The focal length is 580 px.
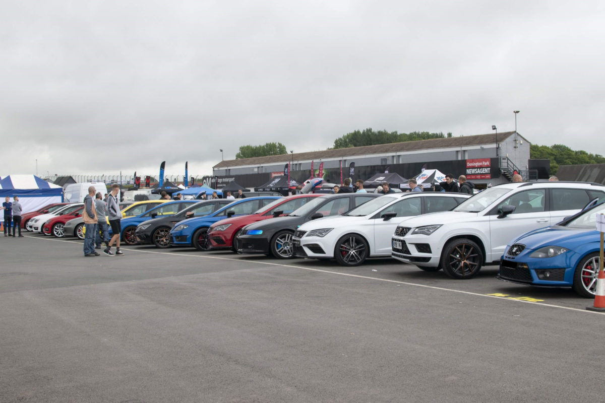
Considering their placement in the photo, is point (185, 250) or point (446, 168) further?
point (446, 168)

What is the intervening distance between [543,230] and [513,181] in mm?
3919

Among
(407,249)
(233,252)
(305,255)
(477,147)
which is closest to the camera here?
(407,249)

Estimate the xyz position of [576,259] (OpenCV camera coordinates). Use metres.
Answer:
(3.85, 0.81, 8.15)

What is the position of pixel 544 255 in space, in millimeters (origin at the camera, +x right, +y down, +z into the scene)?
(3458, 768, 8289)

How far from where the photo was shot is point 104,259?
50.8ft

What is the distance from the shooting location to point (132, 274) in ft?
38.9

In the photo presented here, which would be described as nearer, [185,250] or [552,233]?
[552,233]

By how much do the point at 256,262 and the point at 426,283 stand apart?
16.8 feet

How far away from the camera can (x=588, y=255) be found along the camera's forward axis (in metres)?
8.19

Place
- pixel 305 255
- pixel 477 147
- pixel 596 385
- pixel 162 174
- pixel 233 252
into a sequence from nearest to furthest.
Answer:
1. pixel 596 385
2. pixel 305 255
3. pixel 233 252
4. pixel 162 174
5. pixel 477 147

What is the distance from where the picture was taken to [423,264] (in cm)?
1056

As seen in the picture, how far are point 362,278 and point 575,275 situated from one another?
148 inches

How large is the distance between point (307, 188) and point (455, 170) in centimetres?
3381

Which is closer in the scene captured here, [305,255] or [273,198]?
[305,255]

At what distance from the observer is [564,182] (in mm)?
11234

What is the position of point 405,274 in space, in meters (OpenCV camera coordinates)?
(2.00, 1.42, 11.31)

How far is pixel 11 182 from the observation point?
121 feet

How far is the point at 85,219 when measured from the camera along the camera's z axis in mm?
16562

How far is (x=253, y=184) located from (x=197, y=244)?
5565 cm

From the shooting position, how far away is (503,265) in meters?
8.95

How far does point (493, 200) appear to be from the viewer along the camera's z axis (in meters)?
10.9

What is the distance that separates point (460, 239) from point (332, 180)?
5434 centimetres
